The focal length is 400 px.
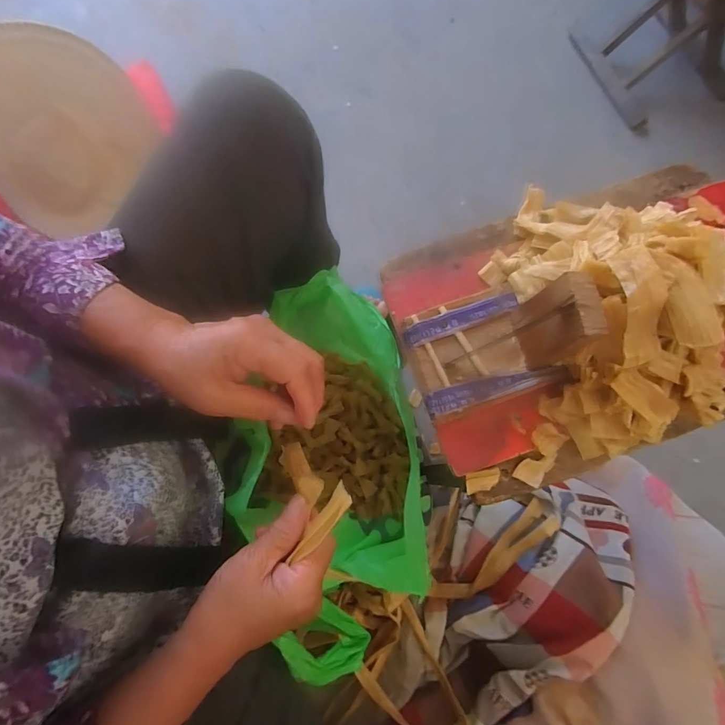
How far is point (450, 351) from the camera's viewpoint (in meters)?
0.312

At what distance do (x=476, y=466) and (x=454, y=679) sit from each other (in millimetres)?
493

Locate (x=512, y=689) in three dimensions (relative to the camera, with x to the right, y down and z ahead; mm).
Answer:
(208, 452, 544)

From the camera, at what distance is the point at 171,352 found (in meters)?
0.263

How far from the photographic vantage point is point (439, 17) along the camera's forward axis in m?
1.042

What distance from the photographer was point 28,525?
22.7cm

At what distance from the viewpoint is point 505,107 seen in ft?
3.524

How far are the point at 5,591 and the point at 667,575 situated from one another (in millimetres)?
749

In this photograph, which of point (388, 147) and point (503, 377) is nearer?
point (503, 377)

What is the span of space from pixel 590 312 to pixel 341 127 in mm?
934

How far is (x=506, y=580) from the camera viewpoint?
0.599m

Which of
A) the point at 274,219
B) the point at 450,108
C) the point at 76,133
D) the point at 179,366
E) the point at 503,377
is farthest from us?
the point at 450,108

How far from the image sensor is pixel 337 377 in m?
0.616

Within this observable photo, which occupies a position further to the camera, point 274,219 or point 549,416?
point 274,219

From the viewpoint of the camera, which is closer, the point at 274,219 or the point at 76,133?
the point at 274,219

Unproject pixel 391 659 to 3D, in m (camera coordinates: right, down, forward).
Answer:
(0.045, 0.453, 0.599)

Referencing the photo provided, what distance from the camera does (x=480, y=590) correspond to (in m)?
0.615

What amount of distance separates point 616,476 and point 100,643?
737 millimetres

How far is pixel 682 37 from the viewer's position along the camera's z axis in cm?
88.9

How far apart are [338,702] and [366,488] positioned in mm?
321

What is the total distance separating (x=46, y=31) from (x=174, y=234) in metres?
0.577

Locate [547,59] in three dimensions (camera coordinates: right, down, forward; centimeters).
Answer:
(47.1, -76.8, 104.3)

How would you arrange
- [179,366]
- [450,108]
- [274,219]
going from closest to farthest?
[179,366], [274,219], [450,108]
